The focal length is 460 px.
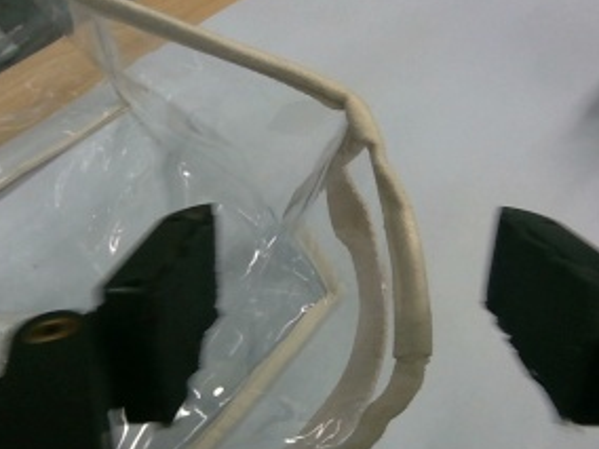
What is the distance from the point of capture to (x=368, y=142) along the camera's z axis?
5.11 inches

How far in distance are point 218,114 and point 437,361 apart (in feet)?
0.82

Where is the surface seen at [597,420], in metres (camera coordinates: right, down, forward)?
(0.049, 0.032, 0.073)

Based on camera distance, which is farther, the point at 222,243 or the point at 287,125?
the point at 287,125

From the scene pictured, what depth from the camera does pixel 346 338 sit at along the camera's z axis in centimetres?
29.2

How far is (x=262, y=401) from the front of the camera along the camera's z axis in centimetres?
27.4

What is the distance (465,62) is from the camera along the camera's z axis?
0.41m

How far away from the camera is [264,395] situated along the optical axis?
27.6 centimetres

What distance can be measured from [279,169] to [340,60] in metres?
0.13

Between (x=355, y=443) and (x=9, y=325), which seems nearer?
(x=355, y=443)

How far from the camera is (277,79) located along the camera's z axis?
0.454 ft

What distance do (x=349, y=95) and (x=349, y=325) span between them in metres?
0.20

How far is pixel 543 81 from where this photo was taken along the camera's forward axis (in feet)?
1.30

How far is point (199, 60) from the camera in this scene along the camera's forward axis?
0.40 meters

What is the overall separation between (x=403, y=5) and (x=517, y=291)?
420 millimetres

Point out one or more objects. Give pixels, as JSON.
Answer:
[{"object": "clear wall", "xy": [182, 169]}]

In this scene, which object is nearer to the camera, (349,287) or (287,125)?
(349,287)

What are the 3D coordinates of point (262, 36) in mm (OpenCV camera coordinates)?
(-33, -171, 417)
